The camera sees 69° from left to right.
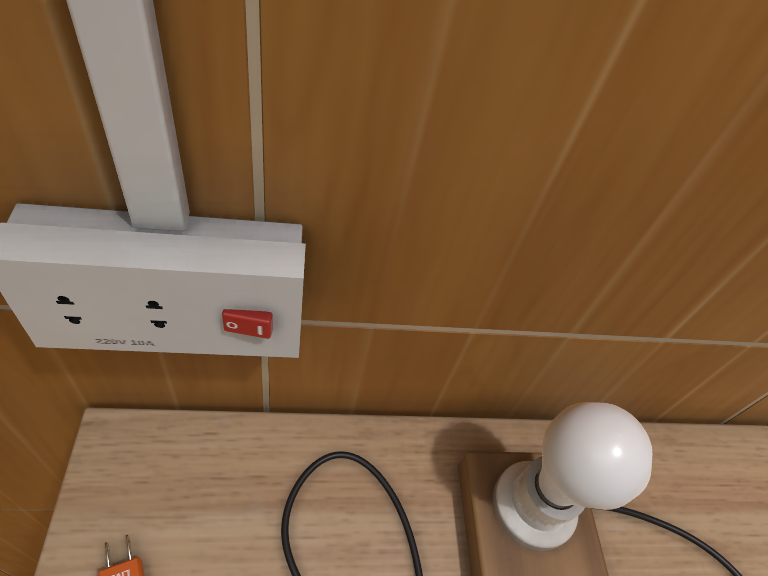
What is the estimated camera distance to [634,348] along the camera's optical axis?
0.39 m

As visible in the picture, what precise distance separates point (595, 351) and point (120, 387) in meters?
0.34

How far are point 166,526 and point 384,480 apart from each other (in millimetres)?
154

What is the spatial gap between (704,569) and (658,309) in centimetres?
21.8

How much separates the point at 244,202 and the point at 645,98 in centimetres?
18.1

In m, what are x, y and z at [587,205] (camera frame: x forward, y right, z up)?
(0.277, 0.101, 0.041)

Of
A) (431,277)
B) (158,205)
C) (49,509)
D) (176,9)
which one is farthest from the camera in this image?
(49,509)

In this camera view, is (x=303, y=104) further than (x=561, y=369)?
No

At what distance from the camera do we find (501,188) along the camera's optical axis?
0.27 metres

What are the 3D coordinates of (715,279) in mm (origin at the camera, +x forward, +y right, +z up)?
(330, 195, 5)

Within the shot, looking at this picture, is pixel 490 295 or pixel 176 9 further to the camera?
pixel 490 295

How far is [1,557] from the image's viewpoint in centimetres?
79.0

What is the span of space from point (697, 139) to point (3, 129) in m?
0.29

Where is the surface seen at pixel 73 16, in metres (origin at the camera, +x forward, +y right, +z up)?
(0.182, -0.101, 0.088)

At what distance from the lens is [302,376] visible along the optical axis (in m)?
0.40

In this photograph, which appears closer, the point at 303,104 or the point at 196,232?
the point at 303,104

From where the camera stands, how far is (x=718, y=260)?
1.037ft

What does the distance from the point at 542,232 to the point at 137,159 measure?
19.5 centimetres

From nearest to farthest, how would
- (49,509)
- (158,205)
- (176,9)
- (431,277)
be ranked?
1. (176,9)
2. (158,205)
3. (431,277)
4. (49,509)

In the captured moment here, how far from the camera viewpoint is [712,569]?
42.0 centimetres

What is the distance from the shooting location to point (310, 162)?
248mm

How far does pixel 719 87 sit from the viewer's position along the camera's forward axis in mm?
226

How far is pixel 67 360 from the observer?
0.37 meters
